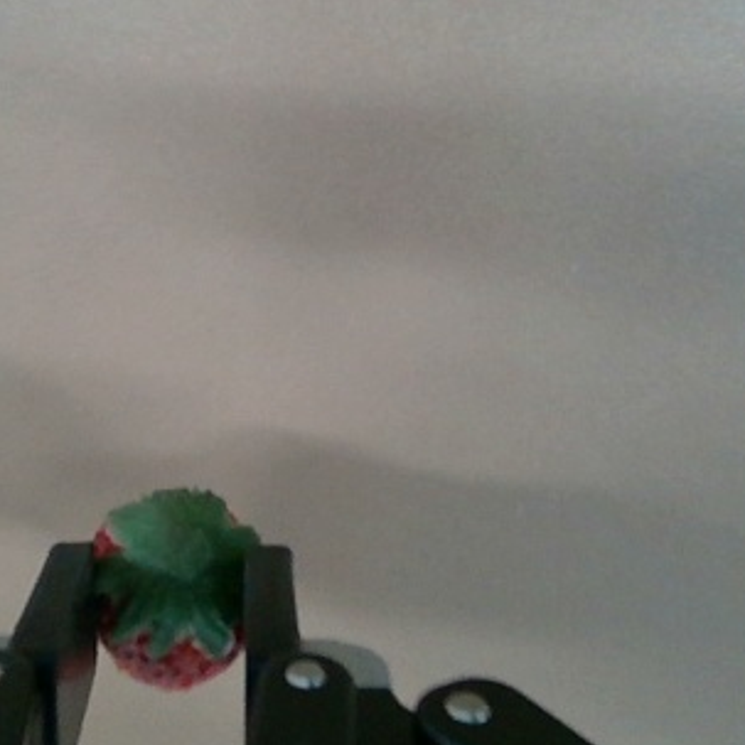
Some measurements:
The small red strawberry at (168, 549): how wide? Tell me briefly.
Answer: Close to 0.022 m.
